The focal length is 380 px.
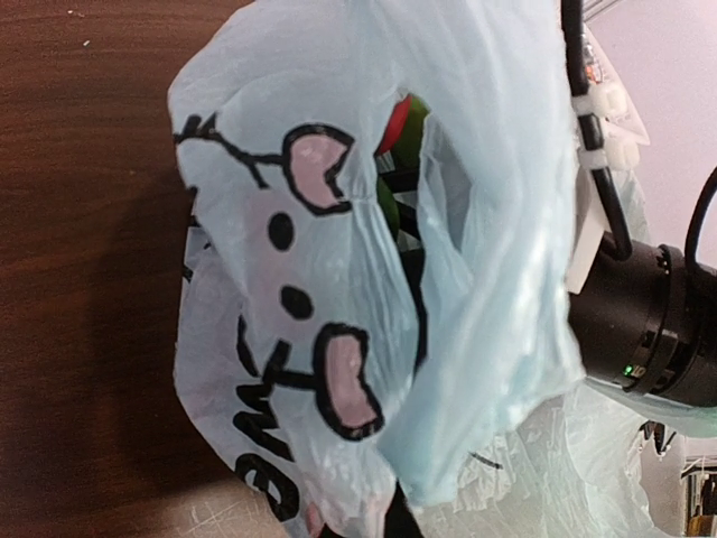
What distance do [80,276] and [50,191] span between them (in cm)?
4.7

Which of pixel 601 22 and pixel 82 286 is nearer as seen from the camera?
pixel 82 286

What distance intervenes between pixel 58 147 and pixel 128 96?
0.05 m

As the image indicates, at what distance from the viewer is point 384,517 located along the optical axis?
0.07 meters

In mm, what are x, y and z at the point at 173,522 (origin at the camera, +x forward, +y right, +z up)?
(131, -88, -110)

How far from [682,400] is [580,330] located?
5.8 cm

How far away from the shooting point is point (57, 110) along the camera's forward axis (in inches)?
5.53

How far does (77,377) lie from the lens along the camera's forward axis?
0.416ft

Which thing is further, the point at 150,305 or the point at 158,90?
the point at 158,90

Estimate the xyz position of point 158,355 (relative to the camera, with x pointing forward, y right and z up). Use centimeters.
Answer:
(15.0, -9.4, -3.4)

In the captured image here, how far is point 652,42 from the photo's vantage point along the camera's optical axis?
51.9cm

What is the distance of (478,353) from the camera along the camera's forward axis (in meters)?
0.06

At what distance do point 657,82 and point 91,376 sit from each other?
0.93 meters

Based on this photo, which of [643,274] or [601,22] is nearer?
[643,274]

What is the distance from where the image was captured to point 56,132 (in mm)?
139

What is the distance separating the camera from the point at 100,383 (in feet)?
0.43

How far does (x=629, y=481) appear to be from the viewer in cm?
35.9
